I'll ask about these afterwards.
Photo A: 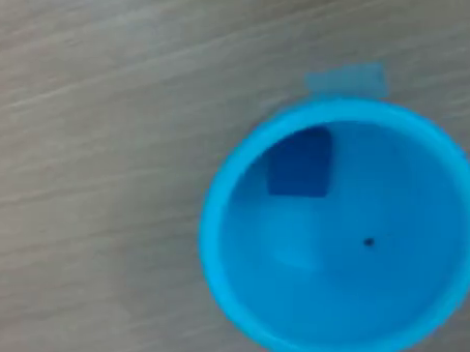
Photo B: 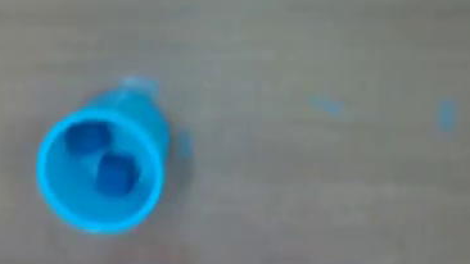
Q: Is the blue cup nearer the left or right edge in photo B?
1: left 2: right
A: 1: left
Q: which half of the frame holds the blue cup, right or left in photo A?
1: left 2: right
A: 2: right
